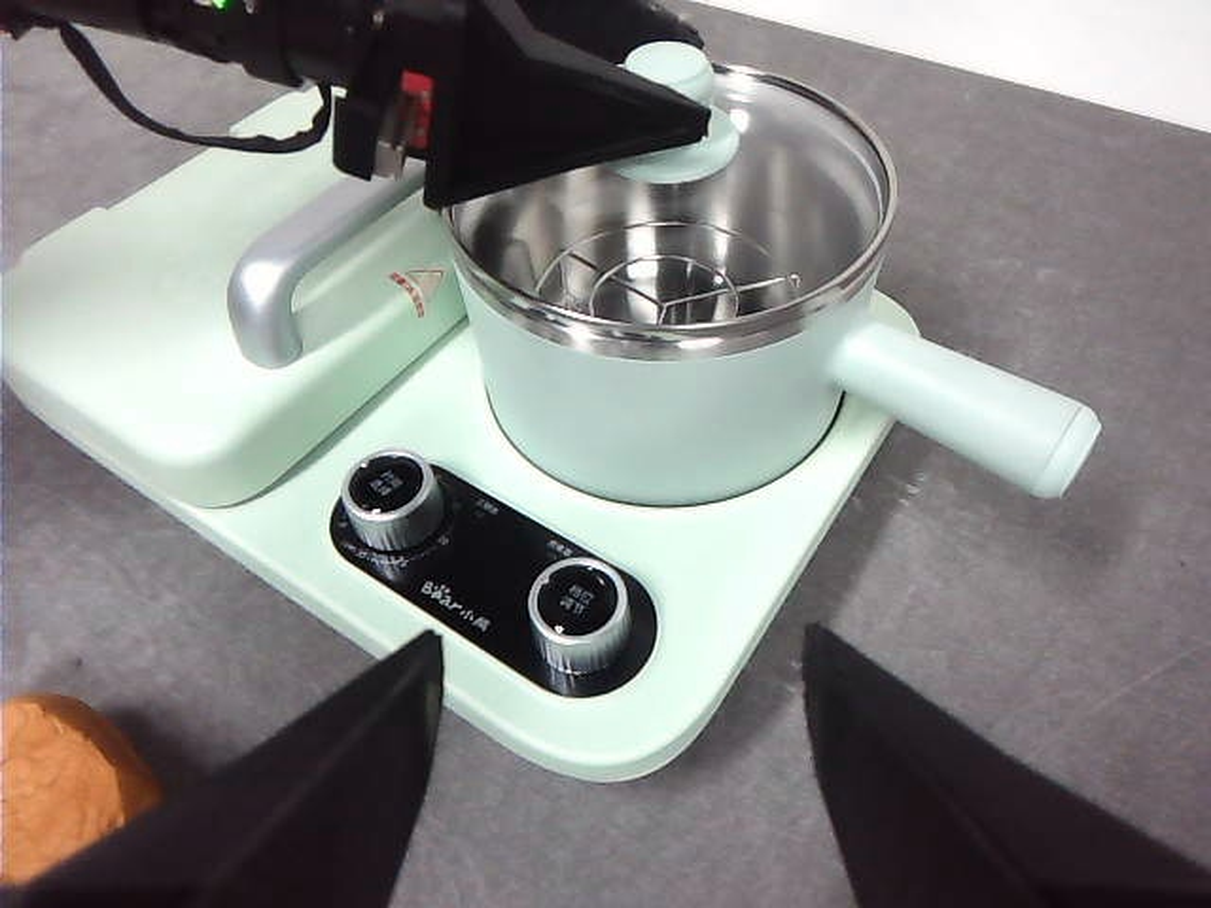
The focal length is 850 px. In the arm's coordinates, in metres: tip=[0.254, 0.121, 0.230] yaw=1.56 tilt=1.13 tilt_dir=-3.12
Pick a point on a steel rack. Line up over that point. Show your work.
Steel rack: at (663, 284)
Spot straight below the gripper: below the picture
Error right in the picture ≈ 0.010 m
Error up in the picture ≈ 0.238 m
Picture right, in the arm's axes = (cos(yaw), sin(yaw)) = (cos(1.56), sin(1.56)) = (0.011, 1.000)
Picture up, in the arm's axes = (-sin(yaw), cos(yaw)) = (-1.000, 0.011)
Move = error right · picture right + error up · picture up = 0.010 · (0.011, 1.000) + 0.238 · (-1.000, 0.011) = (-0.238, 0.013) m
Target = tip + move = (0.254, 0.121) + (-0.238, 0.013) = (0.016, 0.134) m
Length of the move = √((-0.238)² + 0.013²) = 0.238 m
Lined up before the move (within 0.02 m)? 0.238 ≥ 0.02, so no
